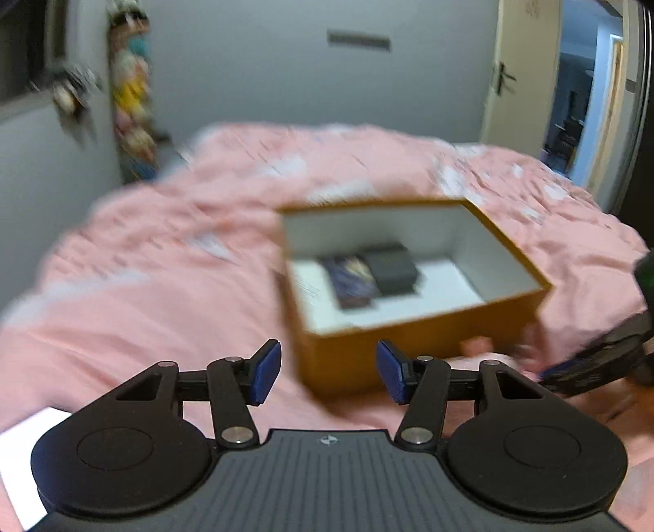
### Tell me the distance from the camera to the point at (158, 327). Tell me briefly.
235 millimetres or so.

### Estimate how far from the lens the point at (148, 168) is. Tell me briefly.
1708 millimetres or so.

### Where along the depth axis is the point at (105, 112), counting from the camera? Tell me briefly.
Roughly 1329 millimetres.

### What is the Euclidean distance between the point at (158, 327) and the point at (433, 145)? Tell me briefly.
About 1111 millimetres, straight-line.

### Give me the difference in range between the point at (555, 370) and the point at (551, 422), the first being farther. Answer in a sentence.
The point at (555, 370) is farther by 178 millimetres.

### Checking: how far is the point at (278, 28) from my camera right now? Tell me briefly.
1441 millimetres from the camera.

